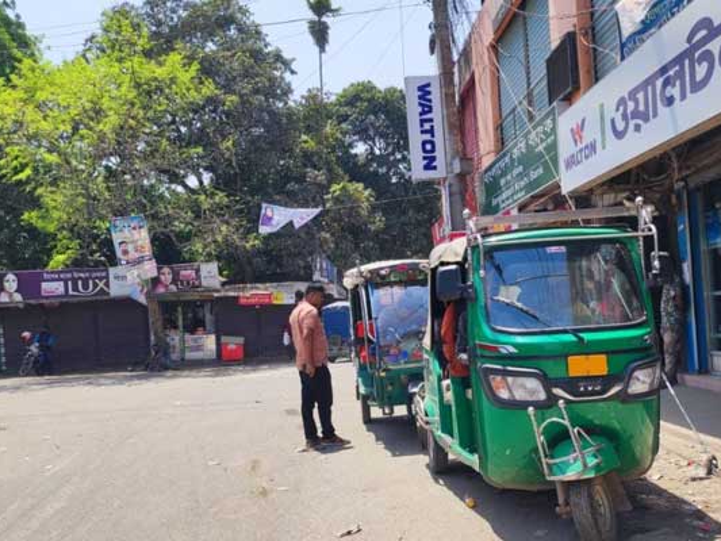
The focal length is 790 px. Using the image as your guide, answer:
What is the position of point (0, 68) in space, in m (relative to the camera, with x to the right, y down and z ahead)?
(-15.92, -8.95, 35.30)

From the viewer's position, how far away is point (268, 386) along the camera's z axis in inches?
746

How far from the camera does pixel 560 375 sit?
5.33 metres

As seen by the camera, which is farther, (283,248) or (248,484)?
(283,248)

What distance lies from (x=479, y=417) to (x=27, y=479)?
226 inches

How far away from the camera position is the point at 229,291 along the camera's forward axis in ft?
98.4

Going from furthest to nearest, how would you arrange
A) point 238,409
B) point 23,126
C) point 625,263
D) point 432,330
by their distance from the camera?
point 23,126, point 238,409, point 432,330, point 625,263

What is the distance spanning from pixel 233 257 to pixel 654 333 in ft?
102

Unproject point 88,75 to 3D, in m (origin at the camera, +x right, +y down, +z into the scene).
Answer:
(-9.00, -6.47, 26.33)

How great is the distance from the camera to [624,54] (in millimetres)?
11828

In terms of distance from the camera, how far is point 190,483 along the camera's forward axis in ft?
26.7

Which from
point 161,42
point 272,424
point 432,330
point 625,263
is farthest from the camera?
point 161,42

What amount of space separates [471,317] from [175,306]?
1028 inches

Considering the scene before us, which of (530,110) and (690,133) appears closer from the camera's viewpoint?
(690,133)

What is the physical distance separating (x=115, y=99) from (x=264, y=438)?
1886 centimetres

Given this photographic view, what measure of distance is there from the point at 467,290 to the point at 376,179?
1546 inches

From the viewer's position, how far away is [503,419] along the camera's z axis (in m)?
5.41

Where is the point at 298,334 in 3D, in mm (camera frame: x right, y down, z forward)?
(-761, 787, 9683)

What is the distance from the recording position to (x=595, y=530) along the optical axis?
16.7ft

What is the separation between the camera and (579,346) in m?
5.35

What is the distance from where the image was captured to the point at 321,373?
31.7 ft

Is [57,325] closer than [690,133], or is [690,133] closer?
[690,133]

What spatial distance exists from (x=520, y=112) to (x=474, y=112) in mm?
5666
